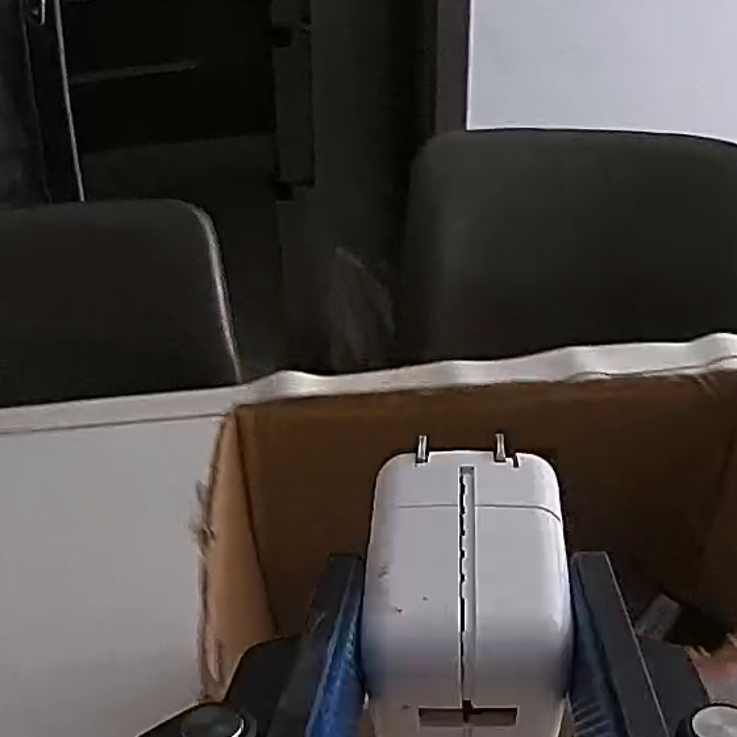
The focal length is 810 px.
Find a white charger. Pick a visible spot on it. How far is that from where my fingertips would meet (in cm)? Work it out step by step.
Where the fingertips would meet: pixel (463, 583), depth ≈ 13.1 cm
White charger: pixel (470, 650), depth ≈ 10.2 cm
Forward = object depth − fingertip depth = 10.2 − 13.1 = -2.9 cm
Right of the fingertips ≈ 0.1 cm
Down from the fingertips ≈ 0.2 cm
Distance = √(forward² + right² + down²) = √((-2.9)² + 0.1² + 0.2²) = 2.9 cm
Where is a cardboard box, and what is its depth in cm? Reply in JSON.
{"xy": [688, 478], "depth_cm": 37.9}
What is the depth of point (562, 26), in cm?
132.2
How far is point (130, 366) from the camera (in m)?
0.609
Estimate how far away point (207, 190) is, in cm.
280.1
